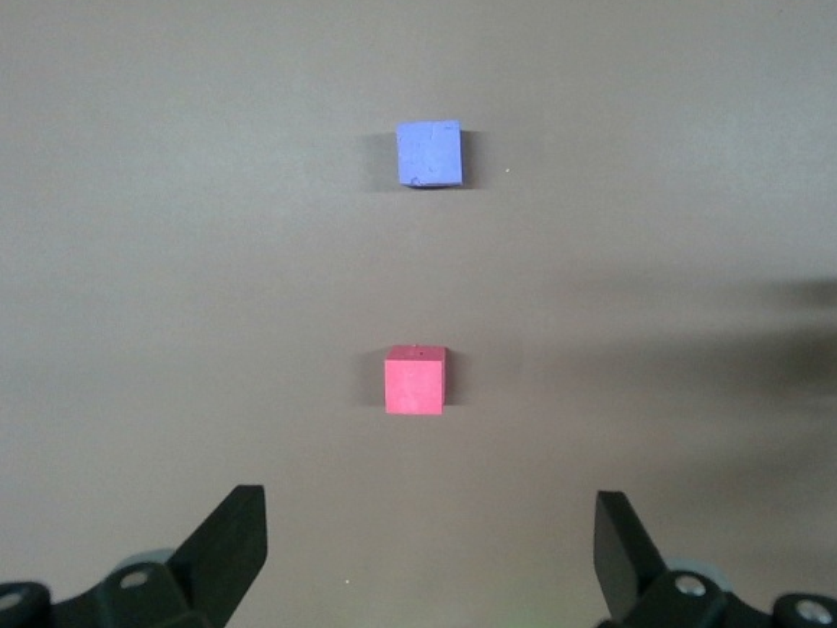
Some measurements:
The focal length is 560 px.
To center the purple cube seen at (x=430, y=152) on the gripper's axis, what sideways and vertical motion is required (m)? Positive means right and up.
-0.025, 0.182
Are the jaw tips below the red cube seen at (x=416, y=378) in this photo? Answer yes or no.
yes
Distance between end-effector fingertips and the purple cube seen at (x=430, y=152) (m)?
0.437
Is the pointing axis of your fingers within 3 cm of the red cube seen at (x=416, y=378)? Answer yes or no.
no
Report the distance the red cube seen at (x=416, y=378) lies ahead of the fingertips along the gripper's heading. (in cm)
41.8
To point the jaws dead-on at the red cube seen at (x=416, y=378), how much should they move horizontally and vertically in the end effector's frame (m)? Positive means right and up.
-0.043, -0.046
